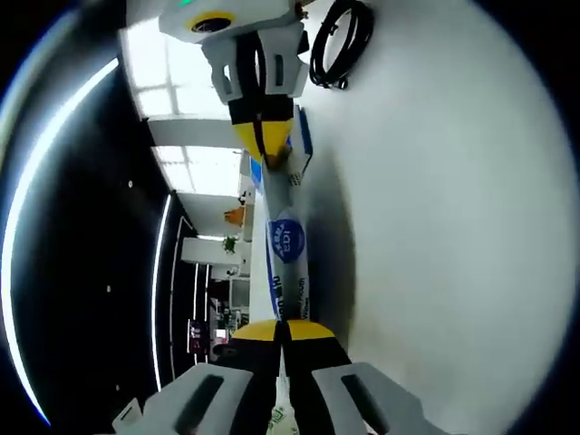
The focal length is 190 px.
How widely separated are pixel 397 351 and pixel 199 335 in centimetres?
353.9

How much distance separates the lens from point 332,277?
0.525 feet

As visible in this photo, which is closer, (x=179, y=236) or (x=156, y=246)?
(x=156, y=246)

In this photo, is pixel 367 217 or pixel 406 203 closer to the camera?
pixel 406 203

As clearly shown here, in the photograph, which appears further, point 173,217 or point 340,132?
point 173,217

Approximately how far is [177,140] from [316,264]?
3.423 m

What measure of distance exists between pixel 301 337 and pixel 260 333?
22mm

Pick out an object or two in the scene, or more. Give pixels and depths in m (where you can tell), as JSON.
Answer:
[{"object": "coiled black cable", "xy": [338, 43]}, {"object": "table", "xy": [453, 208]}, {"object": "wipes pack", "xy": [285, 249], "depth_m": 0.132}]

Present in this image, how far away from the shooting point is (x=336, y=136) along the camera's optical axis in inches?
6.51

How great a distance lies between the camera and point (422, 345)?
6.1 centimetres

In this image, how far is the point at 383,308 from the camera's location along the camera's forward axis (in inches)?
3.70

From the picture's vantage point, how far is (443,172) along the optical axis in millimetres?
62

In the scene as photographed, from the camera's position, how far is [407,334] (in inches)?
2.84

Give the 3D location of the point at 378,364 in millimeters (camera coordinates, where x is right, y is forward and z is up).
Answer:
(55, 85, -82)

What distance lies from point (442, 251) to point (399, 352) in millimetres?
57

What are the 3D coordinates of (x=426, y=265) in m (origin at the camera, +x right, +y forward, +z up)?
(0.064, 0.070, -0.017)

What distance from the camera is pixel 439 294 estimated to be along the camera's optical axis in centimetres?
6.0

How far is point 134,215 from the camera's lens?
2711 millimetres
